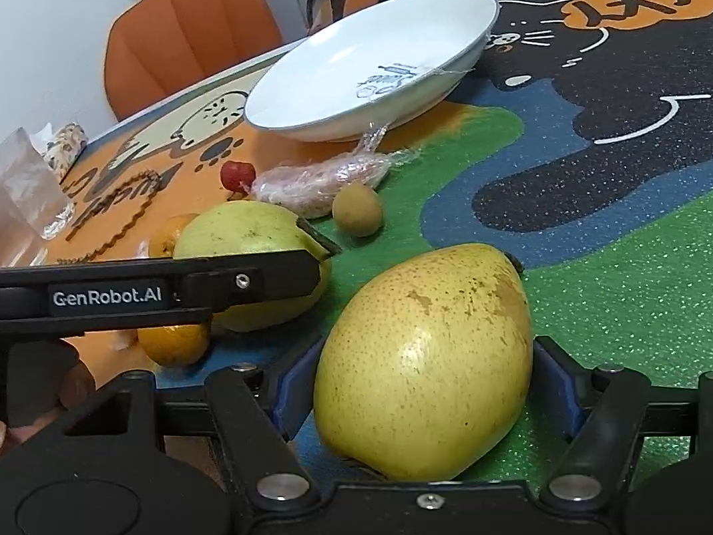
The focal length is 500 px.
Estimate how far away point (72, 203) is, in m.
0.494
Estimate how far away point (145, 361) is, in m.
0.252
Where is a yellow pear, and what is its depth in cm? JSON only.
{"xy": [424, 363], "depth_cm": 10.9}
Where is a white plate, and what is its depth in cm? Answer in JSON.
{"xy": [391, 59], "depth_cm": 40.7}
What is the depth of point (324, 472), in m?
0.148
